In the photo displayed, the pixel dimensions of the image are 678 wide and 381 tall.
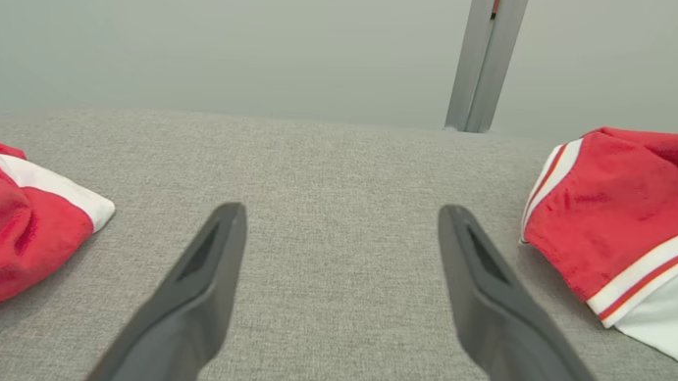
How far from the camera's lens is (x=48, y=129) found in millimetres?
398

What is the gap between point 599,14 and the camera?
0.686m

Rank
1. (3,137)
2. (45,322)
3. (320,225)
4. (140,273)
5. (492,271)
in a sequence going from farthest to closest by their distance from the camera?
1. (3,137)
2. (320,225)
3. (140,273)
4. (45,322)
5. (492,271)

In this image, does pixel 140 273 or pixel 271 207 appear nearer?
pixel 140 273

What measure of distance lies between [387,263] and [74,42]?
66.3 cm

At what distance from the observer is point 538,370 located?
6.9cm

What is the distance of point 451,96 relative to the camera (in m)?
0.754

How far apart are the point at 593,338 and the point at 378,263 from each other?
11.5 cm

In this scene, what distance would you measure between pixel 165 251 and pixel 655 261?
0.265m

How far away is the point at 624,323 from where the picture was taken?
24.8cm

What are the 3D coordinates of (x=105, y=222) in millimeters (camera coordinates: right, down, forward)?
(-142, 20, 286)

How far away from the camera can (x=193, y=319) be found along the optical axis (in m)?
0.076

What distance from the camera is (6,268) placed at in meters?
0.209

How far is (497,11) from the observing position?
0.687 meters

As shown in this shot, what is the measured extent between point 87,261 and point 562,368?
255 mm

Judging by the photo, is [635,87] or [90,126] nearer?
[90,126]

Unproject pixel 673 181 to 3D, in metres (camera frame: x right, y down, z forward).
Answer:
(0.192, -0.005, 0.277)

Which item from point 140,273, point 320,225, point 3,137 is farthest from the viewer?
point 3,137

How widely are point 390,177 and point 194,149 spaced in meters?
0.154

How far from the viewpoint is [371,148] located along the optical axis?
404 mm

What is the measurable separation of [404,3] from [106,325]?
59.6cm

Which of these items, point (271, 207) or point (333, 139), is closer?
point (271, 207)

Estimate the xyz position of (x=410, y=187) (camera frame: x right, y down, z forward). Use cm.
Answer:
(5.2, -0.2, 34.7)
